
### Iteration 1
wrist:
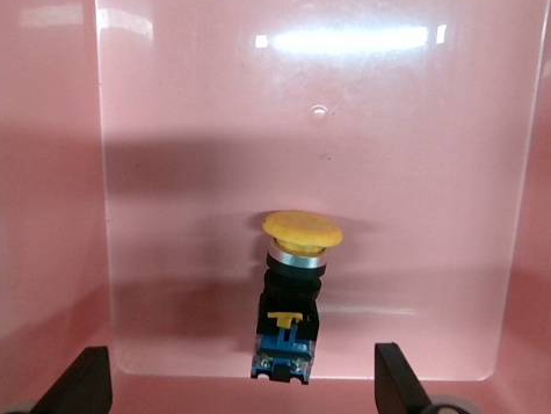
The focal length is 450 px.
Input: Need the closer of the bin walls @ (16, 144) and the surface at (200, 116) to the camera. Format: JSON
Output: {"answer": "bin walls @ (16, 144)"}
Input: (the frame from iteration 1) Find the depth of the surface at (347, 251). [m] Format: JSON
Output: {"answer_m": 0.241}

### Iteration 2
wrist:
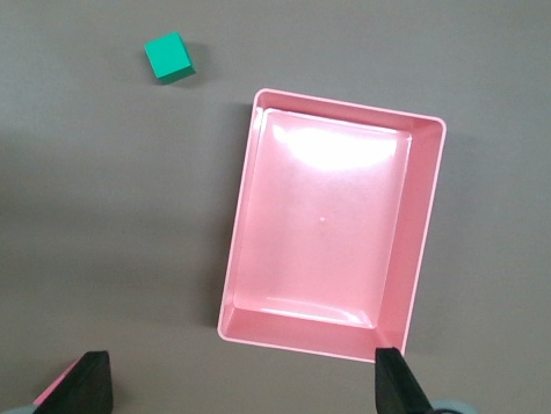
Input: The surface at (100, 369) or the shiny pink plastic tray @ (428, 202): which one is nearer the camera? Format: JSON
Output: {"answer": "surface at (100, 369)"}
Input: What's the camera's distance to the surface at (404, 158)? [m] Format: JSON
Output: {"answer_m": 0.651}

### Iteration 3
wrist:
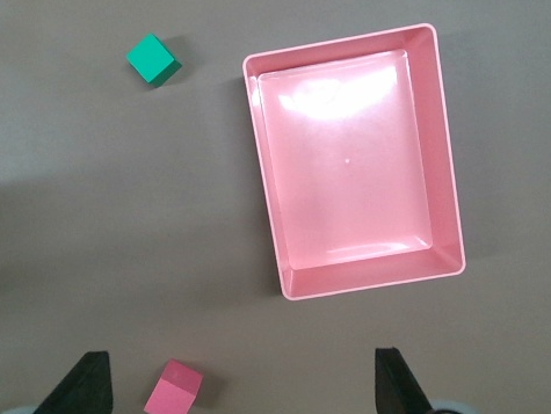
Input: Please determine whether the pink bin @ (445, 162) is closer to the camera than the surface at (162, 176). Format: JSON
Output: {"answer": true}
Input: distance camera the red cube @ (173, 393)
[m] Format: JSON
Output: {"answer_m": 0.670}
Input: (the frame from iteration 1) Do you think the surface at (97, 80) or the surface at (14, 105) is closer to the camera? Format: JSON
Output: {"answer": "surface at (14, 105)"}

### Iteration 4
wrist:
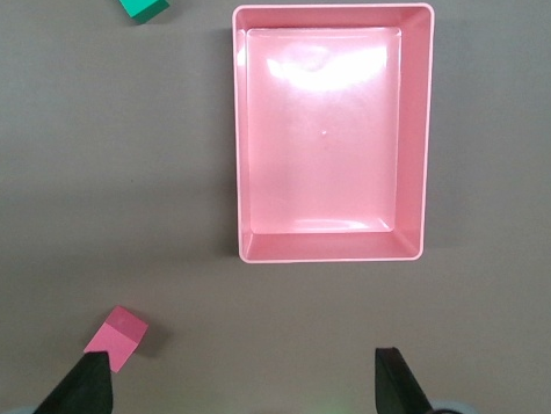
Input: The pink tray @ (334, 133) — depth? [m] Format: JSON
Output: {"answer_m": 0.651}
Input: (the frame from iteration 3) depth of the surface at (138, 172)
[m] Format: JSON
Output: {"answer_m": 0.675}
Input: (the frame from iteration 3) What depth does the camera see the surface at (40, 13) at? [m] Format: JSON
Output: {"answer_m": 0.641}
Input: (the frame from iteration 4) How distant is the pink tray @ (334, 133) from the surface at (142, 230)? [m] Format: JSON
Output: {"answer_m": 0.323}
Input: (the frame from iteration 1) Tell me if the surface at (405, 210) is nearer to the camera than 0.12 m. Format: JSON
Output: {"answer": false}
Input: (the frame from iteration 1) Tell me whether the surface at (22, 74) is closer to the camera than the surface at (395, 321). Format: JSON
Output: {"answer": true}
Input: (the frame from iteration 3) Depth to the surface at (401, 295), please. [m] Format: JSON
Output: {"answer_m": 0.694}
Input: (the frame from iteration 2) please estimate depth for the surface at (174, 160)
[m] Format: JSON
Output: {"answer_m": 0.649}
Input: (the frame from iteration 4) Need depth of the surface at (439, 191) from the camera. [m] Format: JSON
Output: {"answer_m": 0.673}
